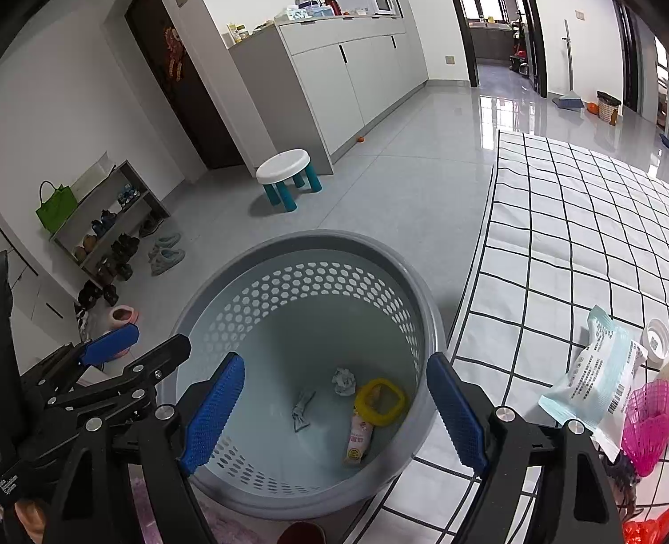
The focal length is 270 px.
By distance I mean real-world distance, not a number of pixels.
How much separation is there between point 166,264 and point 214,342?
1230 mm

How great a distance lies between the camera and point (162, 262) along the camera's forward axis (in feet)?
4.101

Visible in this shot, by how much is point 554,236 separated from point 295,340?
35.5cm

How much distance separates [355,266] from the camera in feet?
0.901

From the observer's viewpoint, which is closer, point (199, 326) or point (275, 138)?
point (199, 326)

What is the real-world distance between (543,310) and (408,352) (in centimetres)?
14.2

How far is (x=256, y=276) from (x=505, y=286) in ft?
0.847

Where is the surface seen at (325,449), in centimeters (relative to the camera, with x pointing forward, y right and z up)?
(35.8, -1.4, -27.2)

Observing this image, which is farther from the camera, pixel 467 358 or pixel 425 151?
pixel 425 151

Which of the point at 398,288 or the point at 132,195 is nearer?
the point at 398,288

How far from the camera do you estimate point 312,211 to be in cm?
117.5

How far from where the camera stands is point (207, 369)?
0.275 meters

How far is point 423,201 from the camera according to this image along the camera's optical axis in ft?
3.364

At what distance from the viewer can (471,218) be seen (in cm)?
89.9

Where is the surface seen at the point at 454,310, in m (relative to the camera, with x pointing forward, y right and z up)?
(0.689, 0.328, -0.101)

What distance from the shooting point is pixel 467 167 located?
111.4 centimetres

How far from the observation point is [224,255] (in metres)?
1.166
